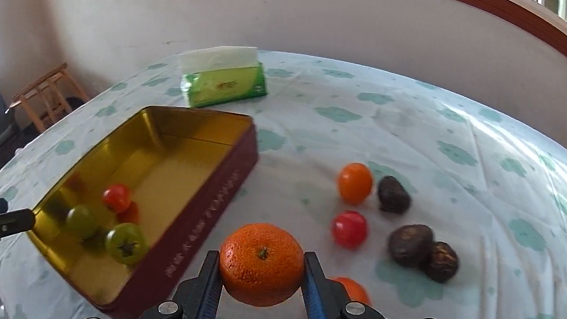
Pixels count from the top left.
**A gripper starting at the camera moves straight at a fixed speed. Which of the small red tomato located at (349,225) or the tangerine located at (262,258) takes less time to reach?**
the tangerine

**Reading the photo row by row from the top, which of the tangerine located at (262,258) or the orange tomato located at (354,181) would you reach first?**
the orange tomato

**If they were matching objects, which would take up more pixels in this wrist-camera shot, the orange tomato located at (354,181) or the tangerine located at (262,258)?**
the tangerine

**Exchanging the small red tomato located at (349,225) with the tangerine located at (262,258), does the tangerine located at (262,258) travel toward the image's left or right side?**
right

